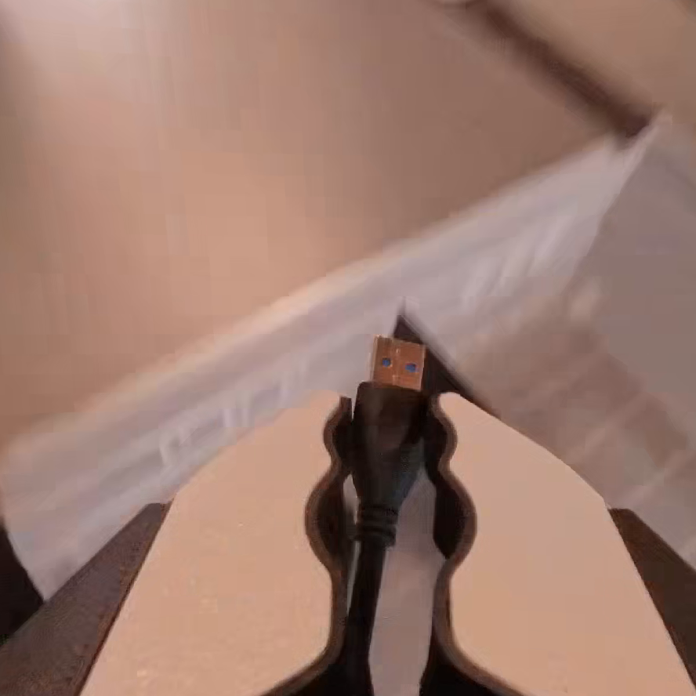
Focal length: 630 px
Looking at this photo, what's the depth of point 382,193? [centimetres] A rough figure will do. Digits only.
37
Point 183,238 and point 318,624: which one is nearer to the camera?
point 318,624
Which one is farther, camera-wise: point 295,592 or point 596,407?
point 596,407
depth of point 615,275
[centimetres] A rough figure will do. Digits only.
32
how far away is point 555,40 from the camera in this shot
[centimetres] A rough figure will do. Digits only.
47
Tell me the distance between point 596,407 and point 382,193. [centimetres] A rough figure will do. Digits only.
17
